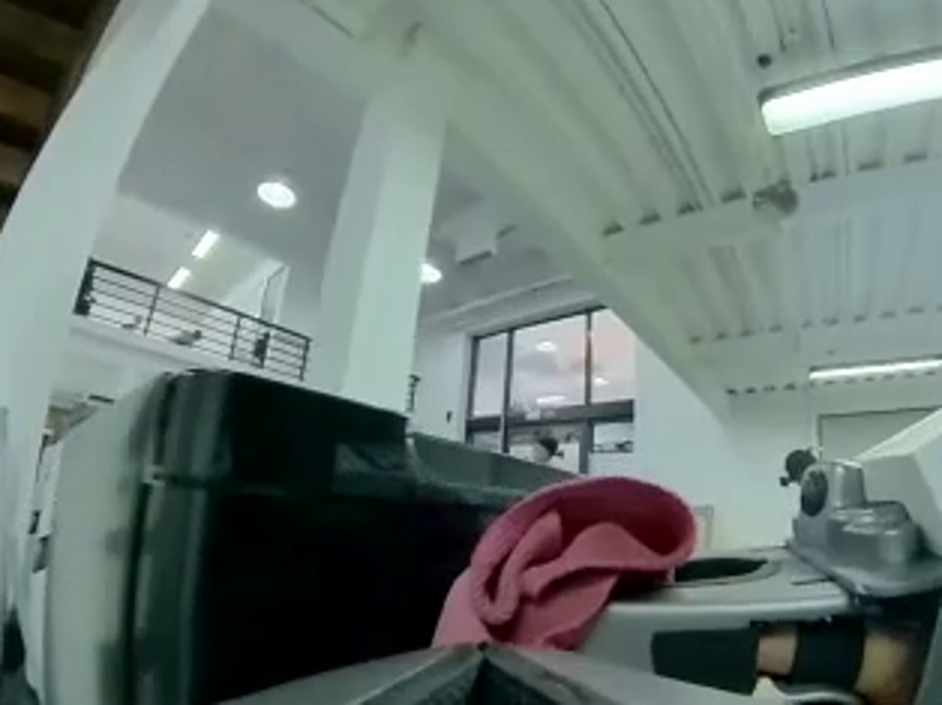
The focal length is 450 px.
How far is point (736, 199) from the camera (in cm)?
215.8
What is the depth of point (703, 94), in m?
1.56
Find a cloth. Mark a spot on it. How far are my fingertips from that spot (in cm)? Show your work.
Where the fingertips would meet: pixel (504, 631), depth ~ 11.0 cm
Cloth: pixel (565, 553), depth ~ 14.4 cm
Ahead = object depth - fingertip depth = 14.4 - 11.0 = 3.4 cm
Right of the fingertips ~ 2.2 cm
Down from the fingertips ~ -1.1 cm
Total distance = sqrt(ahead**2 + right**2 + down**2) = sqrt(3.4**2 + 2.2**2 + (-1.1)**2) = 4.2 cm
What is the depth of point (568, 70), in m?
1.57
